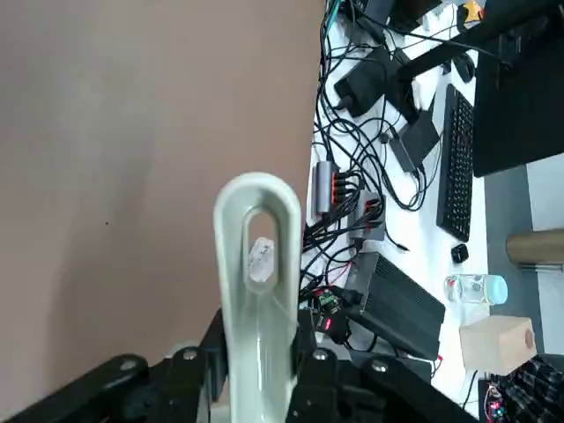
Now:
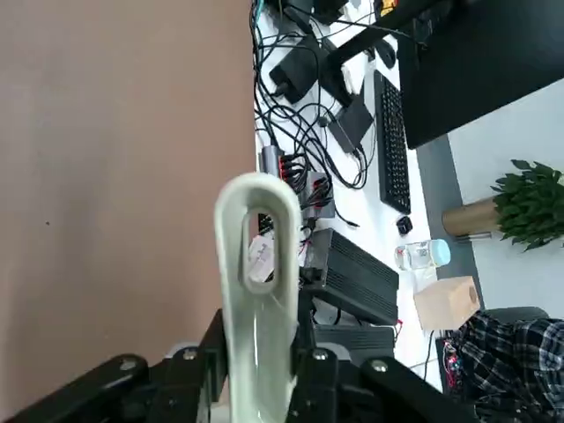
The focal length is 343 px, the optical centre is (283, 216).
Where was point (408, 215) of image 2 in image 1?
[465, 243]
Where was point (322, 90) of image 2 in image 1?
[388, 104]
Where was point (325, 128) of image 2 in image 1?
[386, 144]
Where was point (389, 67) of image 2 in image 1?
[466, 81]
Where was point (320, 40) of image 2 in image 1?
[392, 51]
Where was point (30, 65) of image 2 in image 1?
[110, 75]
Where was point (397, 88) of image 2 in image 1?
[471, 104]
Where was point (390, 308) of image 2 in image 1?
[431, 342]
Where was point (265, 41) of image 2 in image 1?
[334, 52]
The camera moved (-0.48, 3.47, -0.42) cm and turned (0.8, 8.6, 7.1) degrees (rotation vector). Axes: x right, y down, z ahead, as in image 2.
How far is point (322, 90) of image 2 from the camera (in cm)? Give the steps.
Same point in image 1: (388, 104)
Lens distortion: small
Corrected for the turn = (388, 104) rotated by (-0.8, -8.6, -7.1) degrees = (320, 104)
Disparity in y = 104 − 90 = 14 px
Pixels from centre = 104 − 216 = -112 px
Depth = (focal length × move down − pixels from centre × move ahead) / disparity = (343 × 3.47 − (-112) × (-0.42)) / 14 = (1190.21 − 47.04) / 14 = 1143.17 / 14 = 81.7 cm
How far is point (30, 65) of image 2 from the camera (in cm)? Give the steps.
Same point in image 1: (110, 75)
Lens distortion: small
Corrected for the turn = (110, 75) rotated by (-0.8, -8.6, -7.1) degrees = (23, 95)
Disparity in y = 95 − 65 = 30 px
Pixels from centre = 95 − 216 = -121 px
Depth = (focal length × move down − pixels from centre × move ahead) / disparity = (343 × 3.47 − (-121) × (-0.42)) / 30 = (1190.21 − 50.82) / 30 = 1139.39 / 30 = 38.0 cm
